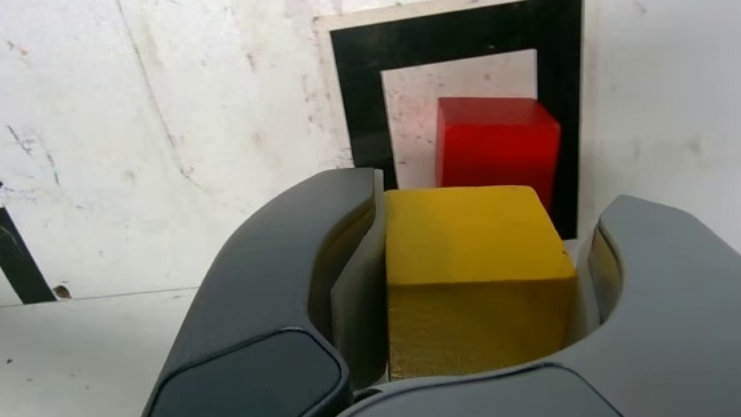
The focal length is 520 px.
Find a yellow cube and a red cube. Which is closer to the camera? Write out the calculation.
Yellow cube: at (476, 319), depth ≈ 10.6 cm
Red cube: at (495, 140), depth ≈ 18.2 cm
Comparison: 10.6 < 18.2
Answer: yellow cube
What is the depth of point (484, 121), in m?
0.183
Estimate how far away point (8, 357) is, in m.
0.299
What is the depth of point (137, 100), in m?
0.223
